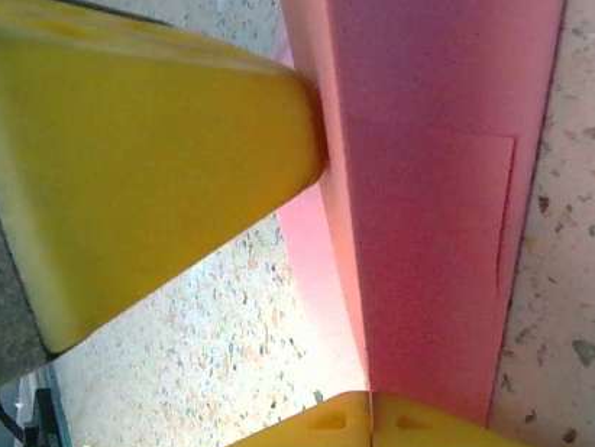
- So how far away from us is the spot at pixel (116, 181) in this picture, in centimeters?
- Around 6.3 centimeters.
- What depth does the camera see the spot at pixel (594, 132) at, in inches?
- Around 2.8 inches.
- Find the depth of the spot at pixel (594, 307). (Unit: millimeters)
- Around 70 millimeters.
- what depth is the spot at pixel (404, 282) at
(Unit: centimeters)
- Around 8.8 centimeters.
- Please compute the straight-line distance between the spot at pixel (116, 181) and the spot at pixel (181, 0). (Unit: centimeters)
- Around 19.8 centimeters.
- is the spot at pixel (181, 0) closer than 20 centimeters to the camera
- Nope.
